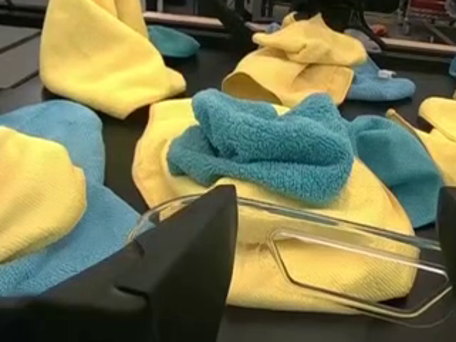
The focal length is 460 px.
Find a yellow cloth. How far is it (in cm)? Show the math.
Location: (104, 70)
Endpoints: (40, 57), (141, 15)
Apparent size = sqrt((141 - 40)**2 + (57 - 15)**2) = 109 px
Real size ~ 12.2 cm
Depth = focal length * real size / apparent size = 460 * 12.2 / 109 = 51.5 cm
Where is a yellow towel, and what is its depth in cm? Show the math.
Location: (300, 64)
Endpoints: (252, 40), (342, 100)
Apparent size = sqrt((342 - 252)**2 + (100 - 40)**2) = 108 px
Real size ~ 13.9 cm
Depth = focal length * real size / apparent size = 460 * 13.9 / 108 = 59.2 cm
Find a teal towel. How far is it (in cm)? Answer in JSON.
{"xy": [284, 151], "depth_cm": 29.3}
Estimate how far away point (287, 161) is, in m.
0.297
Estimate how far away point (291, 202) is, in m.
0.297
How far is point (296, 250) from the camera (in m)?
0.285
